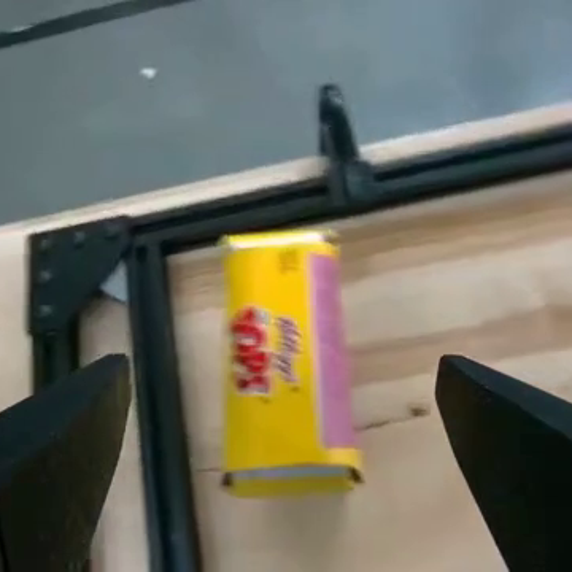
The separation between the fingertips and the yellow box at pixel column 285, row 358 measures 0.028 metres.
